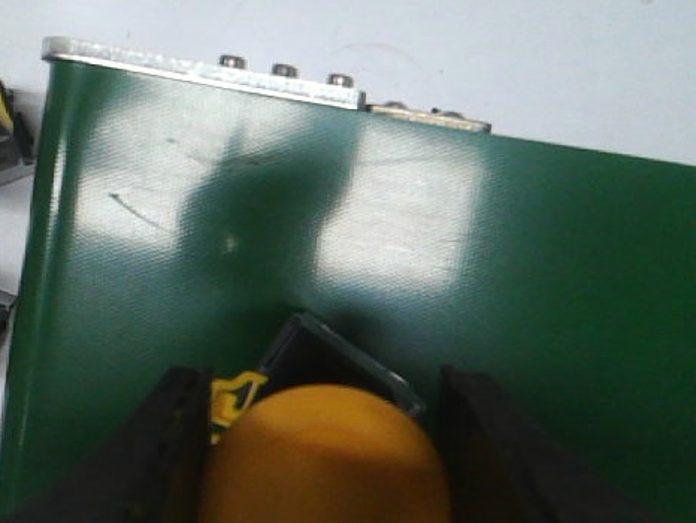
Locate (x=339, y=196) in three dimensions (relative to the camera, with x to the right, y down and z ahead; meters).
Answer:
(-0.002, -0.017, 0.189)

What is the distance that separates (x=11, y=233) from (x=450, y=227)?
14.8 centimetres

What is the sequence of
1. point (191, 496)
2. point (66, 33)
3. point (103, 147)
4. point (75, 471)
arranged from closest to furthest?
point (75, 471) → point (191, 496) → point (103, 147) → point (66, 33)

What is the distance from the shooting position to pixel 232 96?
0.604 feet

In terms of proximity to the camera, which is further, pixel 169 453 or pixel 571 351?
pixel 571 351

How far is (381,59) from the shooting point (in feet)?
0.82

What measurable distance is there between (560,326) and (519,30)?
11.3 cm

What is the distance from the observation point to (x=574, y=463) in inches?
3.67

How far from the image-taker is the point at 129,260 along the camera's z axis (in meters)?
0.18

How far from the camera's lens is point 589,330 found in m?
0.20

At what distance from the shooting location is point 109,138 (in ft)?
0.60

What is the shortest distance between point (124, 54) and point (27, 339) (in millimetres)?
76

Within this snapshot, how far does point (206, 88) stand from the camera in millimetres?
183

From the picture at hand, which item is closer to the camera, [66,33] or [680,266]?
[680,266]

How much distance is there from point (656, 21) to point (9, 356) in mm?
234

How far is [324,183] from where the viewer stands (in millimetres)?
188

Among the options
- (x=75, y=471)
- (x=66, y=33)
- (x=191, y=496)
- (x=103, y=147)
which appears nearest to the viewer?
(x=75, y=471)

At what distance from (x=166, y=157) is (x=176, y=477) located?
0.11 m

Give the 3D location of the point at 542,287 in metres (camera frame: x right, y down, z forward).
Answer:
(0.051, 0.007, 0.195)

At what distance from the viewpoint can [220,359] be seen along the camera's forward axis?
0.19m

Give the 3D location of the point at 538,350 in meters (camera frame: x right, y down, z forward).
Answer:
(0.050, 0.023, 0.196)

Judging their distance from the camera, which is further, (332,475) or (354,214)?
(354,214)
